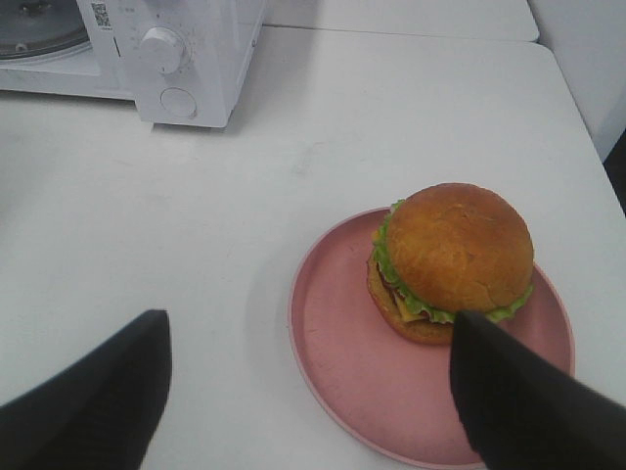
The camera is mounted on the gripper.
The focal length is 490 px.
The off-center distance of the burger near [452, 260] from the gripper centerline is 9 centimeters right.
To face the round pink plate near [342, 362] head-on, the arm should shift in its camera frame down.
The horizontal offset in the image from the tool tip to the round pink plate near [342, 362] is 3 centimeters right.
